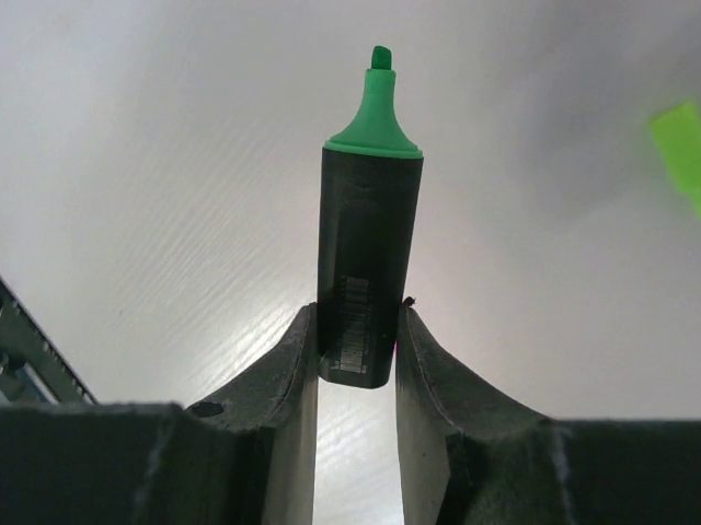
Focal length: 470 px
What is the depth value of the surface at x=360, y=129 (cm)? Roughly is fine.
12 cm.
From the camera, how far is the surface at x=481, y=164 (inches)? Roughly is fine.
7 in.
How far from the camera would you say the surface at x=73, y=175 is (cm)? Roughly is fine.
29 cm.
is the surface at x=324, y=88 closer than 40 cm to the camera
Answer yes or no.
Yes.
